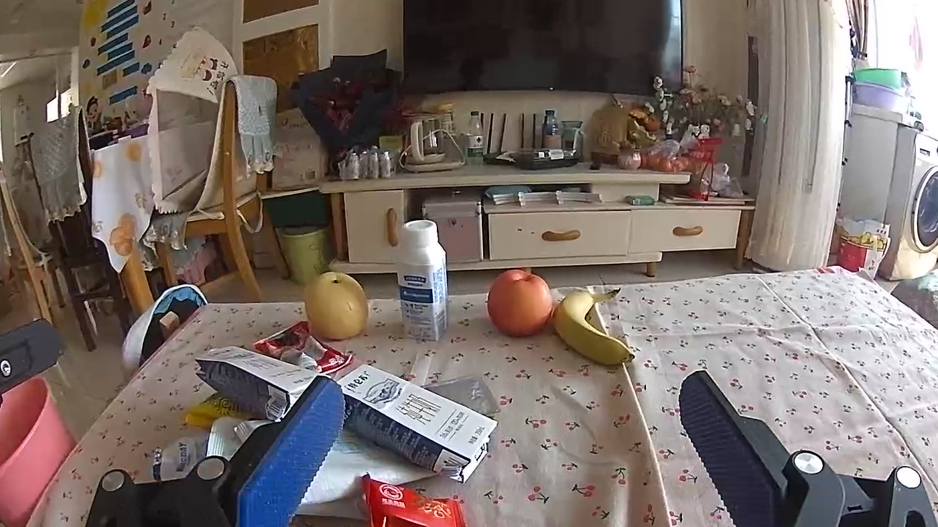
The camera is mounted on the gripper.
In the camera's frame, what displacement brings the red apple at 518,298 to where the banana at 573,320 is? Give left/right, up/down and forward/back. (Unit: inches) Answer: right: 2.4 inches, down: 0.9 inches, back: 0.5 inches
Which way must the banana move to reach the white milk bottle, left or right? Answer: left
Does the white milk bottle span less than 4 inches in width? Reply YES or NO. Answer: YES
